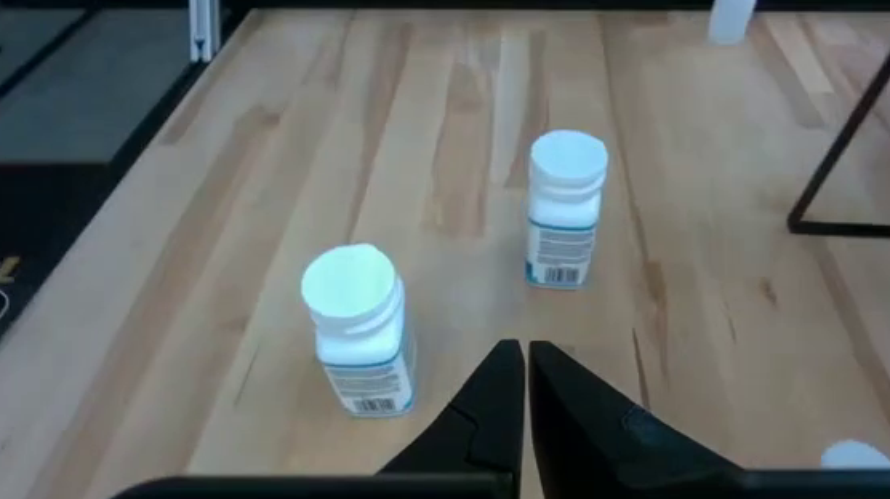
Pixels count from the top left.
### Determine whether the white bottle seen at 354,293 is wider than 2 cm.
Yes

